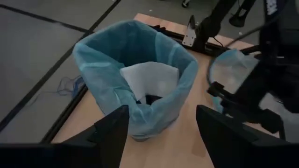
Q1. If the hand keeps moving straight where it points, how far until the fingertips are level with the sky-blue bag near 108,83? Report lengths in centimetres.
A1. 16.0

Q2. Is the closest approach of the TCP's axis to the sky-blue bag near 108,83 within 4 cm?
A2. no

